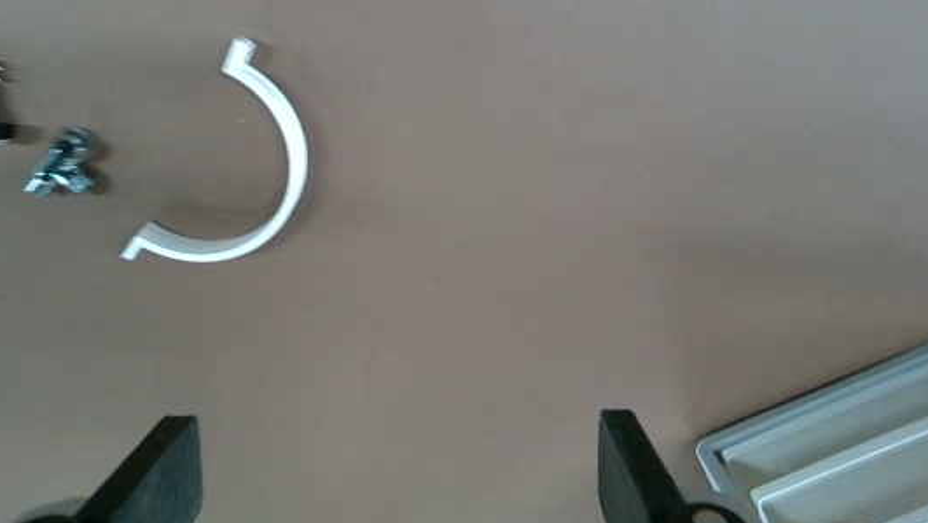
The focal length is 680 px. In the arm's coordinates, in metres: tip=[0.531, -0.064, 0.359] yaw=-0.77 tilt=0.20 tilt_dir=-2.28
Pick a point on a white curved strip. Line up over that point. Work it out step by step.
White curved strip: at (154, 238)
Going straight down, the gripper lands at: (425, 116)
Offset right in the picture ~ -0.214 m
Offset up in the picture ~ -0.091 m
Picture right, in the arm's axes = (cos(yaw), sin(yaw)) = (cos(-0.77), sin(-0.77)) = (0.718, -0.696)
Picture up, in the arm's axes = (-sin(yaw), cos(yaw)) = (0.696, 0.718)
Move = offset right * picture right + offset up * picture up = -0.214 * (0.718, -0.696) + (-0.091) * (0.696, 0.718) = (-0.217, 0.084) m
Target = tip + move = (0.531, -0.064) + (-0.217, 0.084) = (0.314, 0.020) m
Length of the move = sqrt((-0.217)**2 + 0.084**2) = 0.233 m
Already lined up (within 0.02 m)? 0.233 >= 0.02, so no
